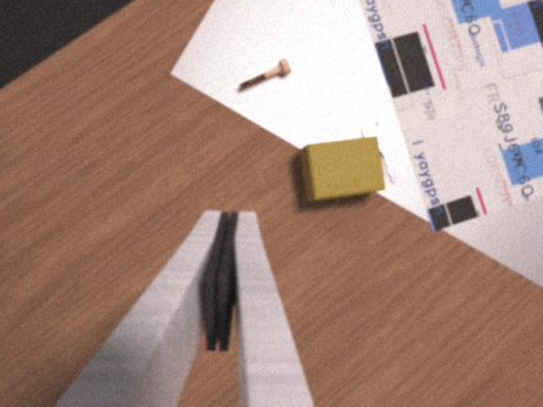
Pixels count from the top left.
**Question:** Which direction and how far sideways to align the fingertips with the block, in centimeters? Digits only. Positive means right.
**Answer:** 5.9

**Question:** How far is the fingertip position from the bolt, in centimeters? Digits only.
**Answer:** 20.3

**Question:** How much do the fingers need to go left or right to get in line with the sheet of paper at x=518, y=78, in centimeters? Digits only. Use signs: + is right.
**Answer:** 20.2

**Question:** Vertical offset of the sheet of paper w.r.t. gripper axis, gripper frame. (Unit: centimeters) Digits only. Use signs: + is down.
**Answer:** -1.8

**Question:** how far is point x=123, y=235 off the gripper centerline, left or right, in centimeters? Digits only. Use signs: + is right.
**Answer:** -8.9

